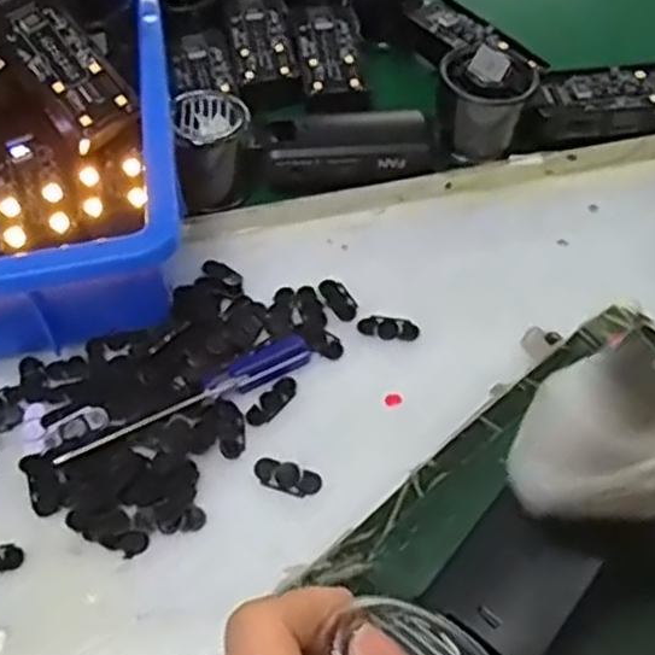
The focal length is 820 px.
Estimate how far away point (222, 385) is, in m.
0.373
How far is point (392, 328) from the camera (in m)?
0.399
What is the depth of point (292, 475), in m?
0.347
